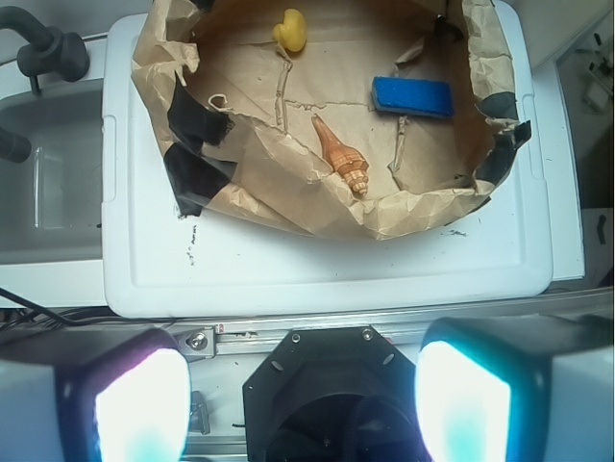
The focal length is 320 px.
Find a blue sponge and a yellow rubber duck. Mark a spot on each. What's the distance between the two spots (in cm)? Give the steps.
Blue sponge: at (411, 96), depth ≈ 27.6 cm
Yellow rubber duck: at (290, 29), depth ≈ 28.4 cm
Gap in the image plane ≈ 12.7 cm
Depth gap = 28.4 − 27.6 = 0.8 cm
Total distance = √(gap in the image plane² + depth gap²) = √(12.7² + 0.8²) = 12.7 cm
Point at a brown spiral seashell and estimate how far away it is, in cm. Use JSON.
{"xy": [342, 159], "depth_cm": 27.3}
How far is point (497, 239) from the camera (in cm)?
30.1
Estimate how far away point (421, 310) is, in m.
0.301
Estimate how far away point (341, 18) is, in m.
0.294
